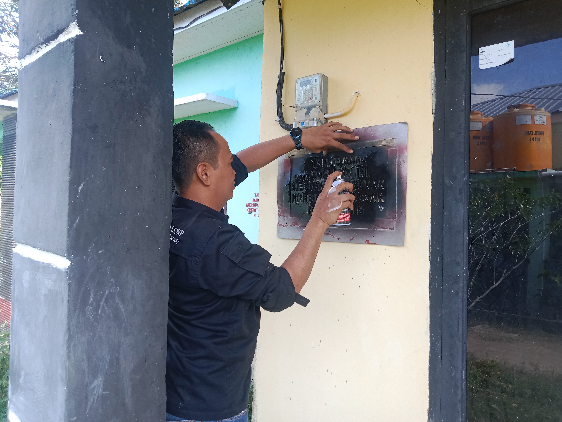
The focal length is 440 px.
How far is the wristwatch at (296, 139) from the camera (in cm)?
157.0
